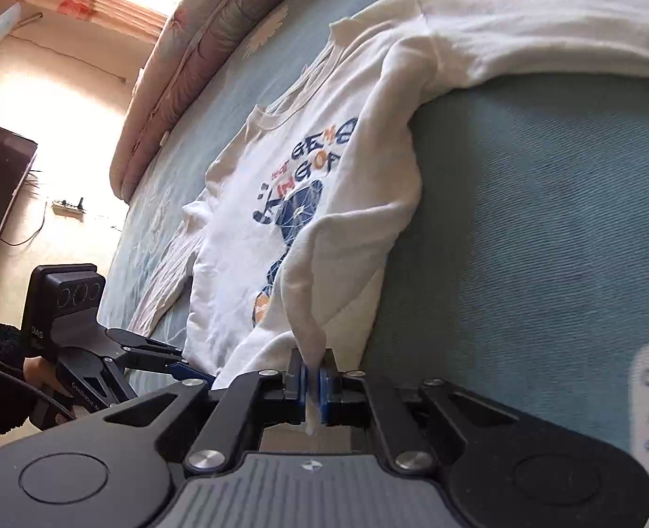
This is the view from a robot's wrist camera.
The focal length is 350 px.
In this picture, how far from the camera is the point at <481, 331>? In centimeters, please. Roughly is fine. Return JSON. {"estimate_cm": 15}
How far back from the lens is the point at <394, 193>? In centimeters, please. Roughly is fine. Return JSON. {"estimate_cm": 18}
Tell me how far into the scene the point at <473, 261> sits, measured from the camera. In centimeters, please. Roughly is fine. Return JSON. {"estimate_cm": 17}
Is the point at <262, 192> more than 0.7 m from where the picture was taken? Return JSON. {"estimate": false}
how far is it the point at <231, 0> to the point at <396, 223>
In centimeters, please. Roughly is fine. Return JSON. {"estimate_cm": 86}
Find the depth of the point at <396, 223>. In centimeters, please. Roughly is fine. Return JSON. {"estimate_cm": 17}
